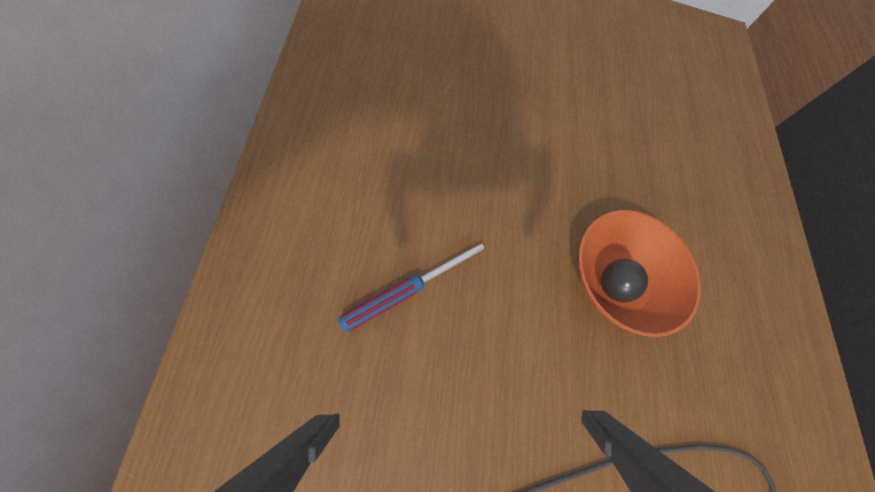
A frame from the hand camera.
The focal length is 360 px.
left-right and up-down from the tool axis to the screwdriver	6 cm left, then 3 cm up
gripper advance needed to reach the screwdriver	17 cm
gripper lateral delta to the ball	15 cm right
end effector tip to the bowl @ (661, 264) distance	32 cm
